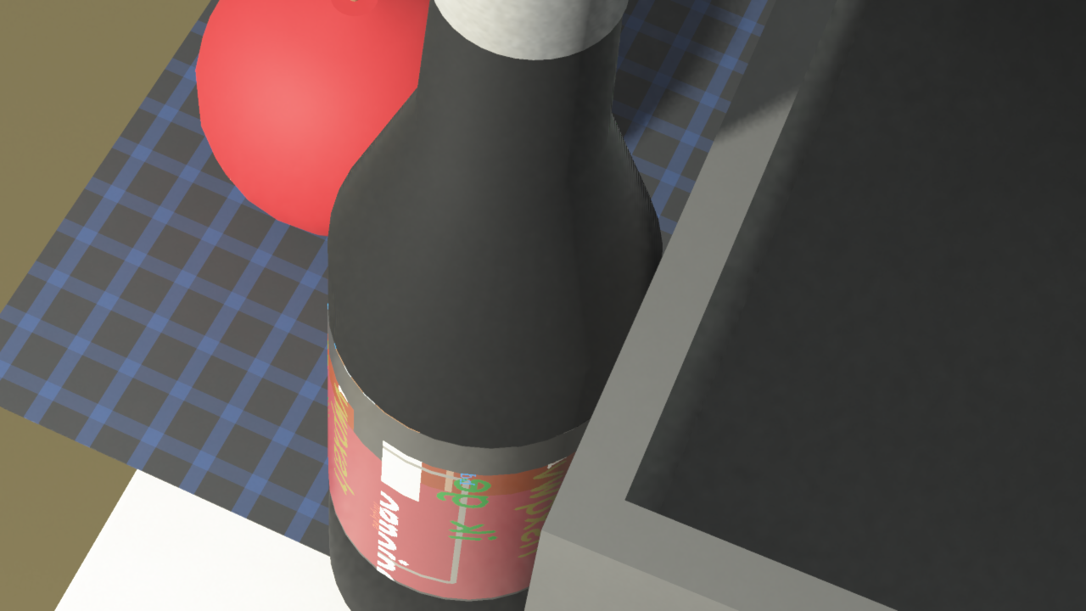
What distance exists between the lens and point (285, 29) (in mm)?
490

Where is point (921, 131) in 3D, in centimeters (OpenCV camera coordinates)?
(10.1, -4.6, 57.0)

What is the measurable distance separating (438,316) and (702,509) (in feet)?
0.547

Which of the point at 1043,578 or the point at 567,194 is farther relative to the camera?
the point at 1043,578

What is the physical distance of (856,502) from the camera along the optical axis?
0.515m

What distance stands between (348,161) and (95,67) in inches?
43.94

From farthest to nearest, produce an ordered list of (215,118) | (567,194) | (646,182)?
1. (646,182)
2. (215,118)
3. (567,194)

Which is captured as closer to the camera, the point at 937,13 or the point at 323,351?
the point at 323,351

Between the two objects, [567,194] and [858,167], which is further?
[858,167]

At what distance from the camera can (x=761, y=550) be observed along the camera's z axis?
1.664 ft

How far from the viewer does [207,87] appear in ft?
1.654

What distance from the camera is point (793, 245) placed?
1.803 ft

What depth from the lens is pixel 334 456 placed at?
0.439 m

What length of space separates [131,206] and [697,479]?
158mm

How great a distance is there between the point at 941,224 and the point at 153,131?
20.5cm

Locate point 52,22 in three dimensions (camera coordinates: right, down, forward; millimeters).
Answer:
(-361, -208, 1579)

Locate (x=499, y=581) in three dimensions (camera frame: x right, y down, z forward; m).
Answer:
(-0.009, 0.057, 0.447)

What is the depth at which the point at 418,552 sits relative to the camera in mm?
437

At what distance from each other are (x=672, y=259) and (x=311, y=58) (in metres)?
0.164

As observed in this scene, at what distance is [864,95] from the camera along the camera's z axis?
57.4cm

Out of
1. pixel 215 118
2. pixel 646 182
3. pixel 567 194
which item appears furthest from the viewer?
pixel 646 182

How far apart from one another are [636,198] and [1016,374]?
0.200 meters

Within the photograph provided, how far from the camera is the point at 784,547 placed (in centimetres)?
50.8
